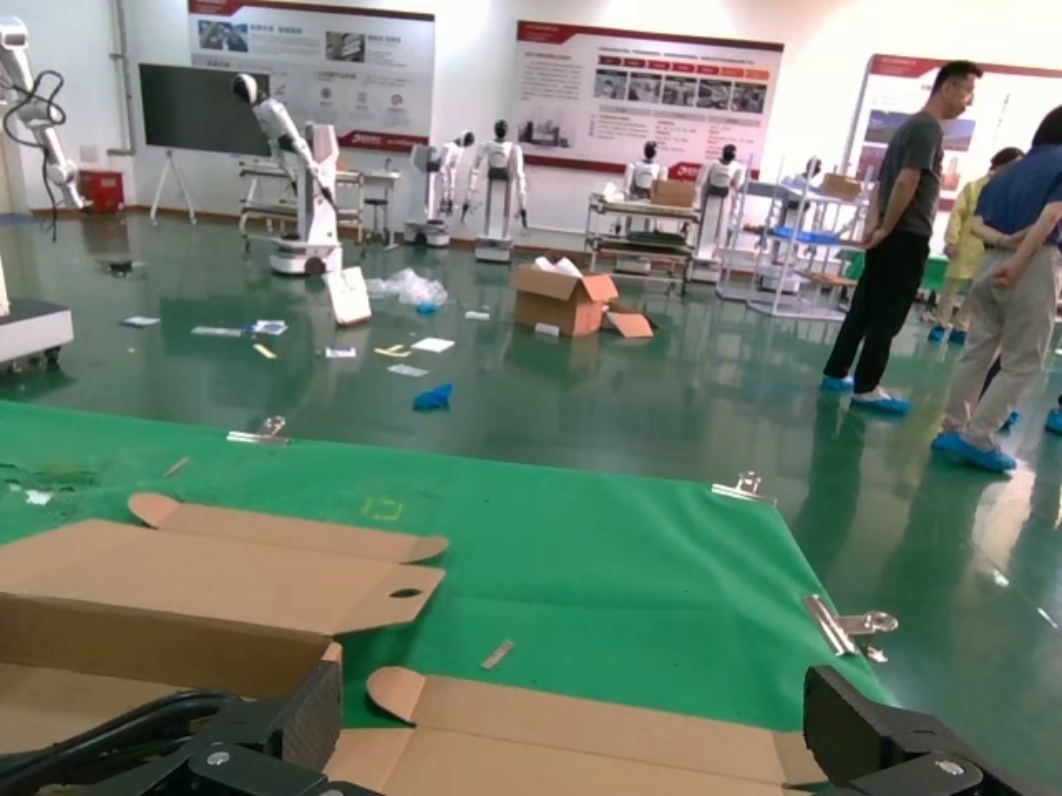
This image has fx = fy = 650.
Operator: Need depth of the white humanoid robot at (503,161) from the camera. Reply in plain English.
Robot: 5684 mm, roughly.
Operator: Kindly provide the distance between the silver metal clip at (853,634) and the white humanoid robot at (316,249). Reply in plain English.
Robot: Approximately 5174 mm.
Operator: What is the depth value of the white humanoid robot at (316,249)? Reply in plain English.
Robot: The camera is 5121 mm from the white humanoid robot at (316,249).
